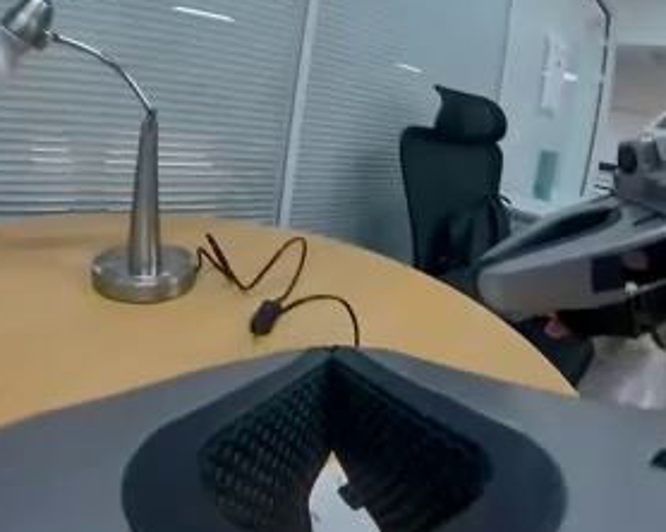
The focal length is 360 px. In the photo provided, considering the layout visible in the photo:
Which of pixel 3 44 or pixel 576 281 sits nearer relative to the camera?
pixel 576 281

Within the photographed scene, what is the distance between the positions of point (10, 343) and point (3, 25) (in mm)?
357

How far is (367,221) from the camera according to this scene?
125.5 centimetres

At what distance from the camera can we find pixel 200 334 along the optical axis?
41.3 centimetres

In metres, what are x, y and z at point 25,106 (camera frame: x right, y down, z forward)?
(-0.635, -0.289, 0.550)

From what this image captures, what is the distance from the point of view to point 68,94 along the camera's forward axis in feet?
1.931

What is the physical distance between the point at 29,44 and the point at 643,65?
4772 millimetres

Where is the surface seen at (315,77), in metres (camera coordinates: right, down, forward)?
(-0.050, -0.515, 0.898)

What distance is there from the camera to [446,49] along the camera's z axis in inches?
45.36

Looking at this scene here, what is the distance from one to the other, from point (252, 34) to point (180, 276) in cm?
63.8

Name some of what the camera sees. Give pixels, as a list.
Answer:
- strip [338,530]

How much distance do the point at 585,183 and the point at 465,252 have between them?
2.640m

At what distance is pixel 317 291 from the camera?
1.854ft

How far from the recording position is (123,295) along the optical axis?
0.435 metres

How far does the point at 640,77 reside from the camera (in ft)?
9.346

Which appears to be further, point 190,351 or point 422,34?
point 422,34

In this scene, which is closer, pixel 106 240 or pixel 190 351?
pixel 190 351

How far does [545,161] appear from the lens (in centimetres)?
164.7
